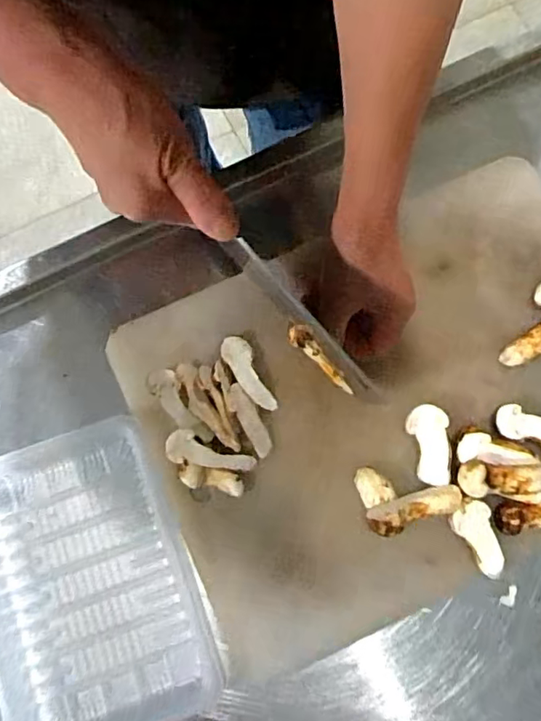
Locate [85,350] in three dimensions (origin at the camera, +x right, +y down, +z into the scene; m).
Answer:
(-0.150, -0.008, 0.453)

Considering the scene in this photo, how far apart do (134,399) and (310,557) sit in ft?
0.58

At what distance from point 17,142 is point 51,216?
0.16m

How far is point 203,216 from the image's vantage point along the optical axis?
0.32m

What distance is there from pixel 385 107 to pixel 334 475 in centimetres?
25.9

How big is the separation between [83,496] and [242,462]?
0.410ft

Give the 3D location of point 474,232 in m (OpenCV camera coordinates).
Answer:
(0.169, -0.106, 0.461)

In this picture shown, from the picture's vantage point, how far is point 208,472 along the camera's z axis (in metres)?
0.42

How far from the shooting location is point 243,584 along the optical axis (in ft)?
1.36

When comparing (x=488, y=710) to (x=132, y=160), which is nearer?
(x=132, y=160)

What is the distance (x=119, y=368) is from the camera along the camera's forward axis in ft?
1.43

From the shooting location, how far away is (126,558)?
16.48 inches

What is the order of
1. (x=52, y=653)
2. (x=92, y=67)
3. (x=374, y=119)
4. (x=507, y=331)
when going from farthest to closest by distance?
(x=507, y=331)
(x=52, y=653)
(x=374, y=119)
(x=92, y=67)

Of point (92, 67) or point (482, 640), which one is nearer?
point (92, 67)

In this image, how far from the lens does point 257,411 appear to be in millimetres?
429

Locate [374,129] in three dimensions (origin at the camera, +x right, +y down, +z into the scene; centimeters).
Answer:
(6.2, -13.9, 33.6)

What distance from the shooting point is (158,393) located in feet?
1.39

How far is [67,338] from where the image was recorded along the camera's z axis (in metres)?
0.45

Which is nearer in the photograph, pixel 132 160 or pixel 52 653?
pixel 132 160

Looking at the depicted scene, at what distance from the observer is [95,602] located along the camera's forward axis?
412 mm

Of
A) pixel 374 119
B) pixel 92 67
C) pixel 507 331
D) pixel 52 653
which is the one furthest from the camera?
pixel 507 331

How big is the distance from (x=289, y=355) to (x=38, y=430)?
205 mm

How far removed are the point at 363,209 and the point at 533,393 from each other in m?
0.20
